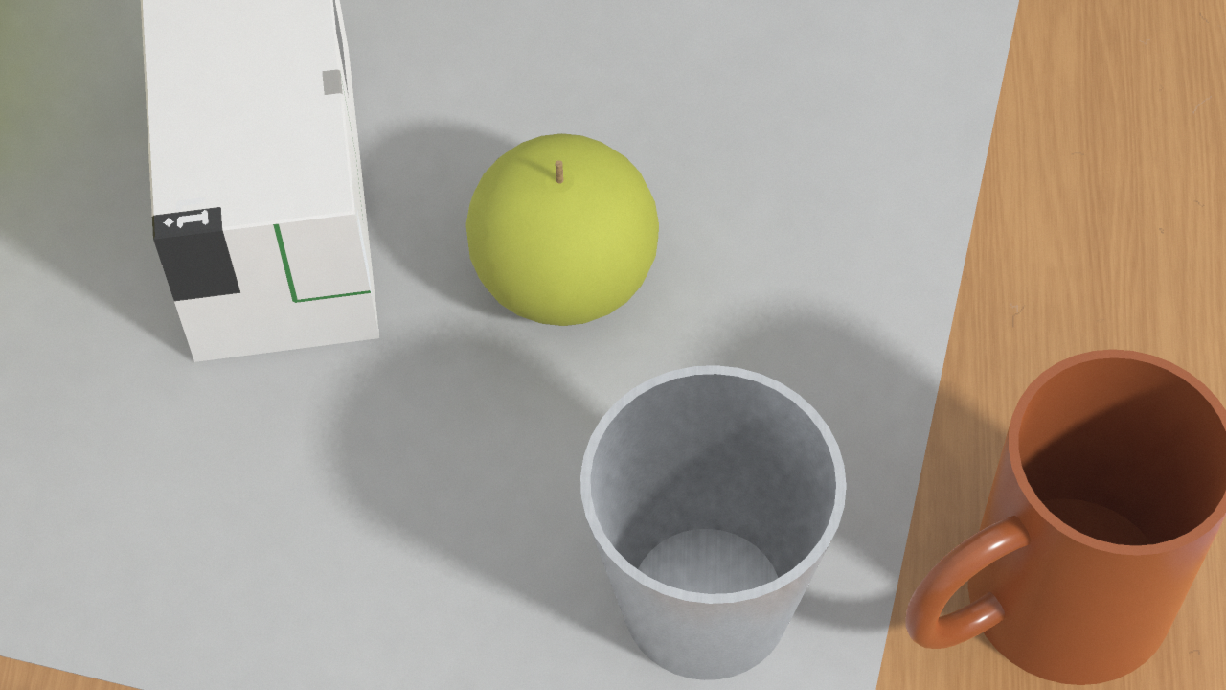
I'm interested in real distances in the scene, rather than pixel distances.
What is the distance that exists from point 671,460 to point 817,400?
0.279 ft

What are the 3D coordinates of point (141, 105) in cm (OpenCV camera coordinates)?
(-17.8, -9.0, 88.5)

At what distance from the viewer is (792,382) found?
82.2 centimetres

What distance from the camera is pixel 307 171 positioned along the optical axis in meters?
0.770

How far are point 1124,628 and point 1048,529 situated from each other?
0.060m

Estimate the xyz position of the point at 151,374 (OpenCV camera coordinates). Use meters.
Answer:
(-0.163, 0.010, 0.827)

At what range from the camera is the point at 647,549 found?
78.3 cm

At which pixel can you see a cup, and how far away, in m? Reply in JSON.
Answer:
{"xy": [711, 513], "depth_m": 0.782}

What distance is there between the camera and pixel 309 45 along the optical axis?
31.32 inches

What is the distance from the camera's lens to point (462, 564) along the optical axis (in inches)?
31.05

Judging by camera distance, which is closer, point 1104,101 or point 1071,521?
point 1071,521

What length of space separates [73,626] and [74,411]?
8.2 centimetres

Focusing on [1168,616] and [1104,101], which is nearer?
[1168,616]

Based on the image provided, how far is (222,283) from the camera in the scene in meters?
0.786

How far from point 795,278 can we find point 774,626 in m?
0.160

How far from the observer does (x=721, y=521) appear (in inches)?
30.92

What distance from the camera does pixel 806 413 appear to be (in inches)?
28.12

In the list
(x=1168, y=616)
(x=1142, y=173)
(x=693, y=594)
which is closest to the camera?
(x=693, y=594)

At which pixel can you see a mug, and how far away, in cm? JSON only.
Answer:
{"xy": [1106, 482], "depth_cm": 77.9}
